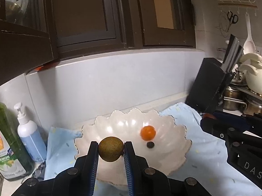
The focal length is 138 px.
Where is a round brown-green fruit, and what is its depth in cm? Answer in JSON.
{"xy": [110, 149], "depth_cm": 10.9}
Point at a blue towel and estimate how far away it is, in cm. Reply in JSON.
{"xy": [213, 173], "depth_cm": 24.0}
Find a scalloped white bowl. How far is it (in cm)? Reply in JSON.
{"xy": [177, 153], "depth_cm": 28.7}
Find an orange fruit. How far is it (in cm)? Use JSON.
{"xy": [148, 133], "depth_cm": 37.8}
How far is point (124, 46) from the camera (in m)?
0.511
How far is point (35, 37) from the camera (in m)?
0.197
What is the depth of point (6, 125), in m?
0.255
